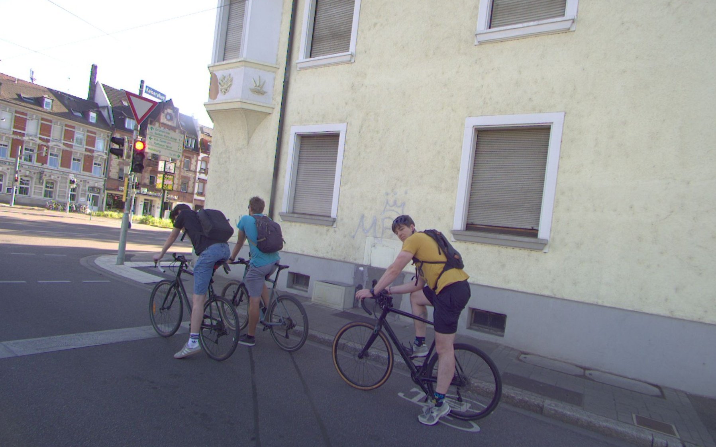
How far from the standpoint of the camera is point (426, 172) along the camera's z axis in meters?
7.17

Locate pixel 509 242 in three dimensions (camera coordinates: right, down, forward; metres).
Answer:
(2.42, 0.29, 6.26)

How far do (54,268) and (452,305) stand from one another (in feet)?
29.8

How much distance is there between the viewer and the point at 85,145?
52593 millimetres

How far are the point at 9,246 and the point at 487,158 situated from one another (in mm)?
12728

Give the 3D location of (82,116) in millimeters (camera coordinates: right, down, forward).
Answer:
(-36500, -13580, 52801)

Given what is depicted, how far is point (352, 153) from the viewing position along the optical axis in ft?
26.4

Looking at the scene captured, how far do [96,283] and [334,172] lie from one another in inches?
204

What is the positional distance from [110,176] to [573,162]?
205 ft

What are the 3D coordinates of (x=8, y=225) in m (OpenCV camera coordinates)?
(-14.93, 0.07, 16.86)

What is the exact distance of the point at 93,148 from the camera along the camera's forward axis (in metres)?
53.3

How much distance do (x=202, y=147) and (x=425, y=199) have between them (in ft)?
223

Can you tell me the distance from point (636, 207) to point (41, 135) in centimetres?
6118

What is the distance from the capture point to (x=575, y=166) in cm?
598

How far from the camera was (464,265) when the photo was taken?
3665mm

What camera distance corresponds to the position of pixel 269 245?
194 inches

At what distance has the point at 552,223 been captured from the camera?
604cm

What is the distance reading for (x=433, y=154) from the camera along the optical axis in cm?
714

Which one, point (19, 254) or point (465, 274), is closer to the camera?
point (465, 274)

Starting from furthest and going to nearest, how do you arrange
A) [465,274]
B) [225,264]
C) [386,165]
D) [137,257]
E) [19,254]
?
[137,257]
[19,254]
[386,165]
[225,264]
[465,274]

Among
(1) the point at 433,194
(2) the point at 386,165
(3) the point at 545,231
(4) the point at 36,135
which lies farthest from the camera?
(4) the point at 36,135

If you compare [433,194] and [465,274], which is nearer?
[465,274]

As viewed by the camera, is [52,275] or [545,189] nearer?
[545,189]
